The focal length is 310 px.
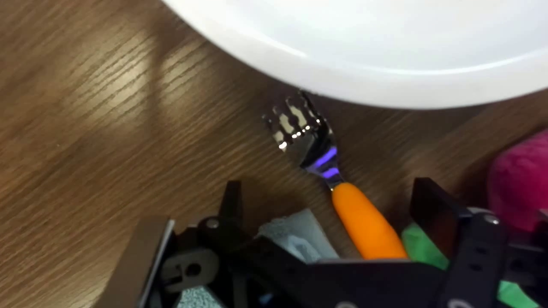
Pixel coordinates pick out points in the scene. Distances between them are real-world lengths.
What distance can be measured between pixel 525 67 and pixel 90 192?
20.3cm

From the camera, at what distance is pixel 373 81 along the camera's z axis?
9.8cm

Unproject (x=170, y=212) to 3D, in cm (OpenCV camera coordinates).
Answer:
(-5.9, 3.3, 18.0)

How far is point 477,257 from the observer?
88 mm

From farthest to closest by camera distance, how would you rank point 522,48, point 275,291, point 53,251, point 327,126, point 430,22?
point 53,251
point 327,126
point 430,22
point 522,48
point 275,291

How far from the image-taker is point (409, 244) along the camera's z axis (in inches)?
6.52

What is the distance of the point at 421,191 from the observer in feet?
0.497

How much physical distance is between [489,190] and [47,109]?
0.771ft

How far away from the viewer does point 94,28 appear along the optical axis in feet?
0.514

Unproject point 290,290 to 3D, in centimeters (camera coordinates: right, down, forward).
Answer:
(0.4, 3.3, 7.6)

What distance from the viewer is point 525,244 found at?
110mm

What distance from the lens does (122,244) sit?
18.4cm

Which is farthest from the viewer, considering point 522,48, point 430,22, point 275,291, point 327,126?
point 327,126

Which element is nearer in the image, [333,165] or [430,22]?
[430,22]

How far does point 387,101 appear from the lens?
9.8 centimetres

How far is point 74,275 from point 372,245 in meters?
0.173

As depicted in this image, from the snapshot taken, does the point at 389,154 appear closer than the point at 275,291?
No

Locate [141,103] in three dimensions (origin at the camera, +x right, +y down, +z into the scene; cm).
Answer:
(-7.0, -2.7, 16.6)

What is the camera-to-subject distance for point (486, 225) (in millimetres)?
111

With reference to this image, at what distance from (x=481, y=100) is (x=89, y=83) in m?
0.173

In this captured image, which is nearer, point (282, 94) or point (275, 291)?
point (275, 291)

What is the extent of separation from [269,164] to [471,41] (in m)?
0.106

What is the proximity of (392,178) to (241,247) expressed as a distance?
114 mm
